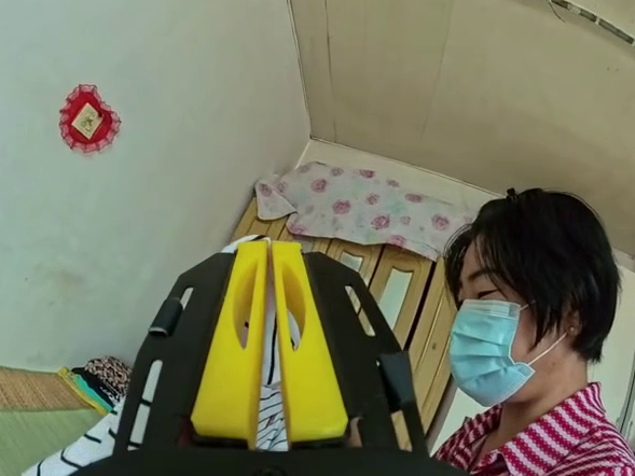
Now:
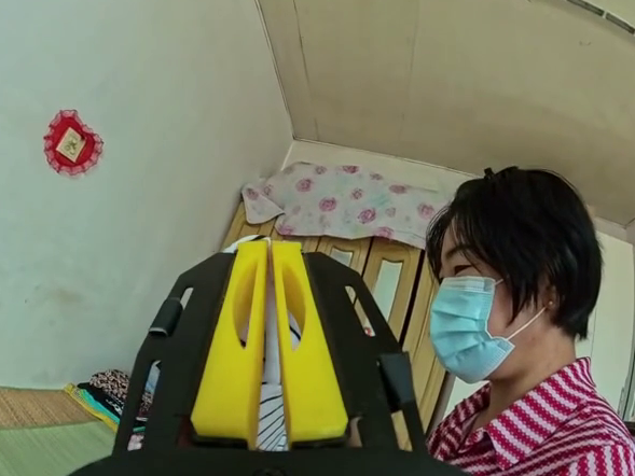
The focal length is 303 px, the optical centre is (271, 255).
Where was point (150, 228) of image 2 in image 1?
[160, 215]
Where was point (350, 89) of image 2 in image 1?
[374, 93]
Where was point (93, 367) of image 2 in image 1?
[89, 353]
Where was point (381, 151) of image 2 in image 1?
[398, 158]
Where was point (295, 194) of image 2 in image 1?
[309, 194]
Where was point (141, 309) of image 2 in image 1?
[144, 296]
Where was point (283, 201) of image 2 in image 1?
[296, 200]
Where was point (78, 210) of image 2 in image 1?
[88, 190]
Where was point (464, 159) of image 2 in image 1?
[481, 175]
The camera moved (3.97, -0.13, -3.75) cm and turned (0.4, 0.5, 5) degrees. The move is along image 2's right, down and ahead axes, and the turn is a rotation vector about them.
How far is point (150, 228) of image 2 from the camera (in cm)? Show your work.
In image 1: (160, 215)
Lens distortion: small
Corrected for the turn = (160, 215) rotated by (-0.4, -0.5, -5) degrees = (154, 227)
Parallax in x = 154 − 150 = 4 px, too small to triangulate
Depth ≈ 157.1 cm
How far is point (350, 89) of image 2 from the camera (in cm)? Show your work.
In image 1: (374, 93)
Lens distortion: too large to triangulate
Depth ≈ 216.4 cm
